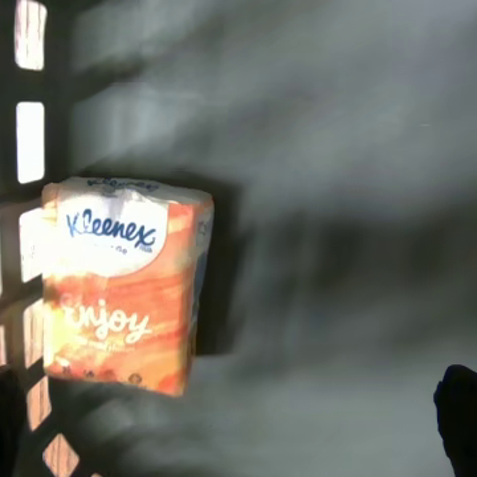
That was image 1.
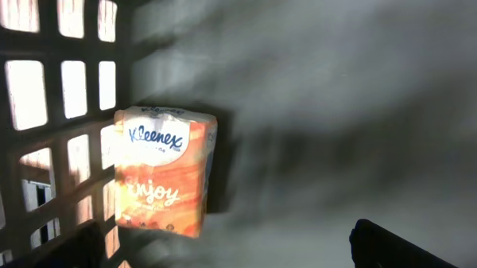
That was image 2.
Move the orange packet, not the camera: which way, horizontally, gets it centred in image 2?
right
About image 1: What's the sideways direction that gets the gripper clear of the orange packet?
right
